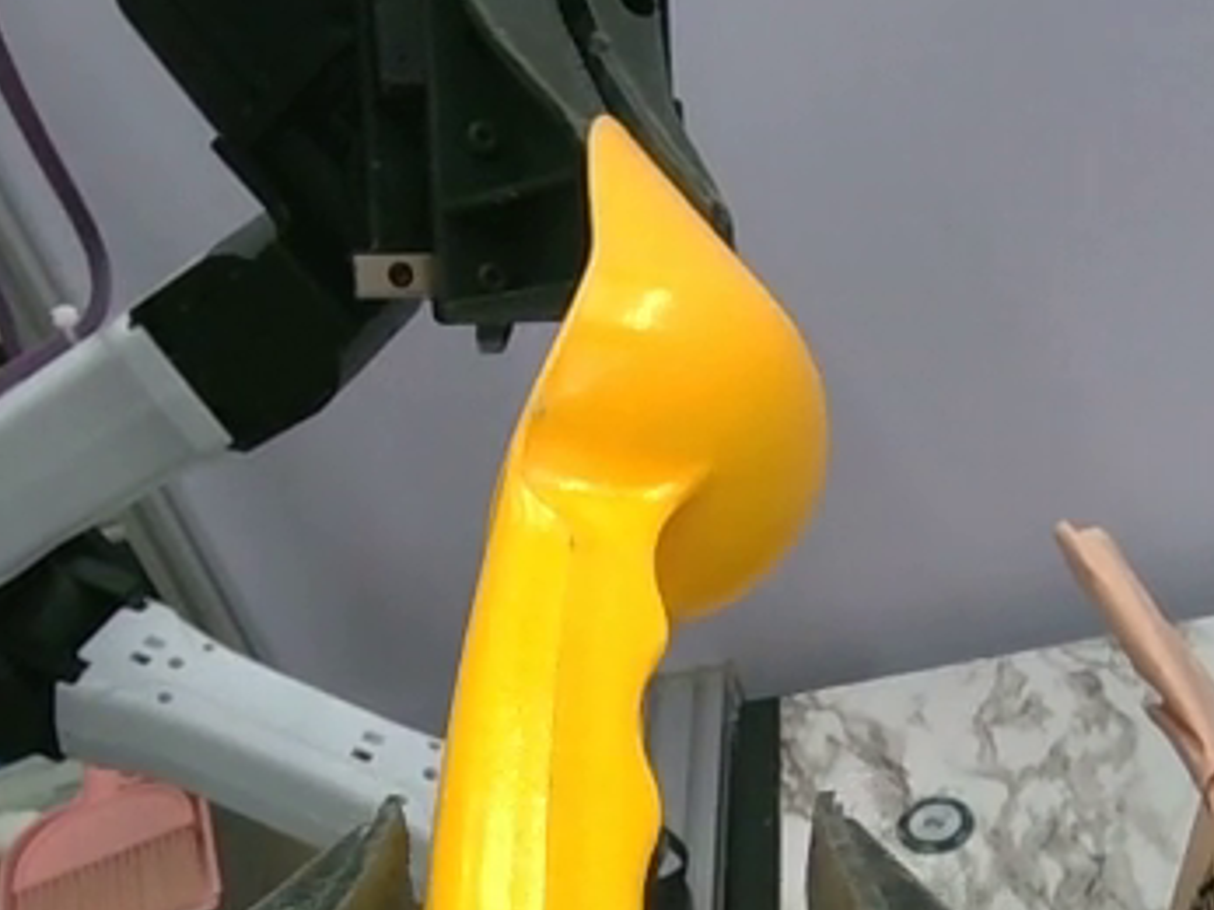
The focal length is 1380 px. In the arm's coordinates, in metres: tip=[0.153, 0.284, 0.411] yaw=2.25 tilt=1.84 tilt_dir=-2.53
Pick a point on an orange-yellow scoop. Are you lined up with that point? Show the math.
Orange-yellow scoop: at (662, 474)
Going straight down, the gripper lands at: (611, 847)
Gap right in the image: about 0.011 m
Gap up in the image: about 0.053 m
Image right, in the arm's axes = (cos(yaw), sin(yaw)) = (cos(2.25), sin(2.25)) = (-0.628, 0.778)
Image up, in the arm's axes = (-sin(yaw), cos(yaw)) = (-0.778, -0.628)
Move = gap right * image right + gap up * image up = 0.011 * (-0.628, 0.778) + 0.053 * (-0.778, -0.628) = (-0.048, -0.025) m
Target = tip + move = (0.153, 0.284) + (-0.048, -0.025) = (0.105, 0.259) m
Length of the move = sqrt((-0.048)^2 + (-0.025)^2) = 0.054 m
Lined up (within 0.02 m)? 0.054 >= 0.02, so no
